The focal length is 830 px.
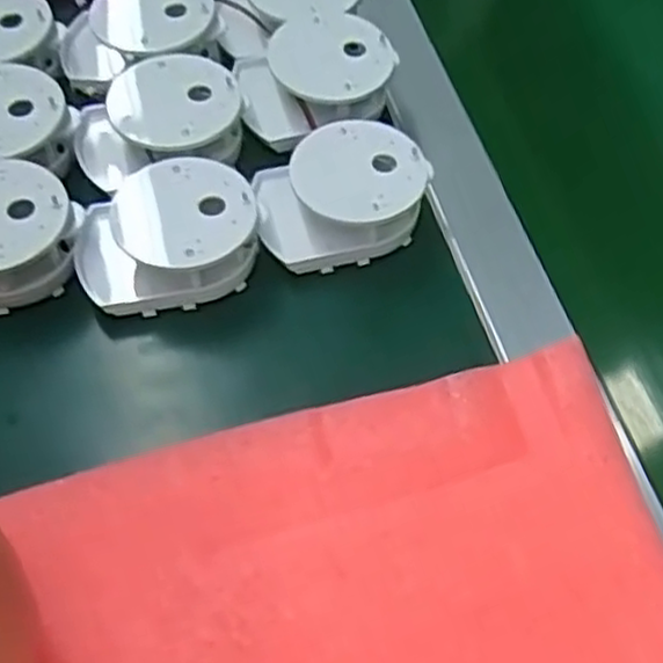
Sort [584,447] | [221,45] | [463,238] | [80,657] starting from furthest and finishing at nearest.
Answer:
[463,238]
[221,45]
[584,447]
[80,657]

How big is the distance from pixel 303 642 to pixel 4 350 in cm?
19.4

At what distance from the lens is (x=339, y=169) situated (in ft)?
1.30

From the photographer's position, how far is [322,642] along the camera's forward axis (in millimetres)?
291

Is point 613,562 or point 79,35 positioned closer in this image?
point 613,562

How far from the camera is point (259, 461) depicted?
33.0cm

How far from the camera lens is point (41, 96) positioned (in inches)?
16.65

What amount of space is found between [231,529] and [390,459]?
0.223 feet

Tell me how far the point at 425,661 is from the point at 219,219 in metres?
0.21

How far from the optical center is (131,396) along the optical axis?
0.36 m

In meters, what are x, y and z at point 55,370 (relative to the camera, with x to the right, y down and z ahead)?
(-0.121, 0.018, 0.378)

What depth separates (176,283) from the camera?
377 millimetres

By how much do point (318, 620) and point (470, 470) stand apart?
0.08 metres

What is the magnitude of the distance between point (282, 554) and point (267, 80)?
0.26 meters

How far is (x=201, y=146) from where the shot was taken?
0.41 metres

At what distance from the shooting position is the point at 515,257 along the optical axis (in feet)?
2.44

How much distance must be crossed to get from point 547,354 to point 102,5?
1.008ft

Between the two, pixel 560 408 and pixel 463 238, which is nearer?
pixel 560 408

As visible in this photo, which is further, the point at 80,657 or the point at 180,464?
the point at 180,464

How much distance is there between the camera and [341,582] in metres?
0.30

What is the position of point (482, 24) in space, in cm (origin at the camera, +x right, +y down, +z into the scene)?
(30.7, -61.3, 170.5)

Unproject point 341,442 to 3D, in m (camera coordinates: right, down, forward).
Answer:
(0.004, 0.045, 0.336)

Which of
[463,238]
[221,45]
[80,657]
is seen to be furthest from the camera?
[463,238]
